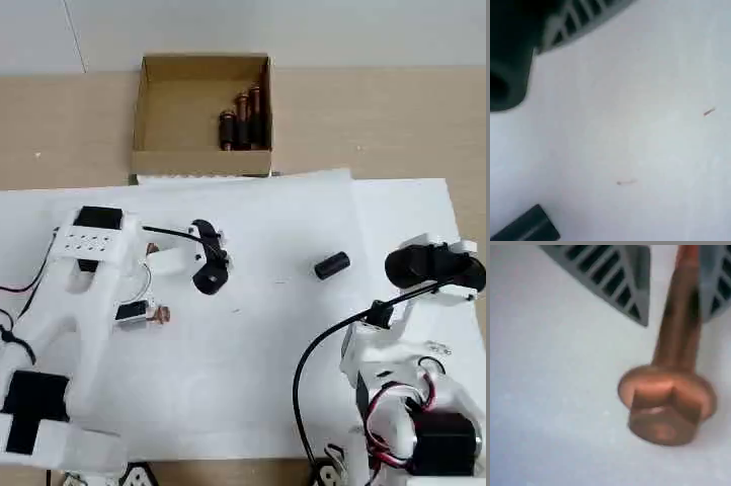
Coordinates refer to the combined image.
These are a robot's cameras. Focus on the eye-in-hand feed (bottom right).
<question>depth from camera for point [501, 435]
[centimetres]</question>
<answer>Approx. 15.9 cm.</answer>
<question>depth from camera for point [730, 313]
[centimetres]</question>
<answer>Approx. 13.9 cm.</answer>
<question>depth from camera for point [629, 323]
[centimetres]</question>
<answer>Approx. 13.1 cm.</answer>
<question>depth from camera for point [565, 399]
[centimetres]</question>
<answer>Approx. 15.2 cm.</answer>
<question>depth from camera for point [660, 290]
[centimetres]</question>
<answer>Approx. 12.4 cm.</answer>
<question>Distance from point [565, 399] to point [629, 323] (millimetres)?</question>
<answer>Approx. 65 mm.</answer>
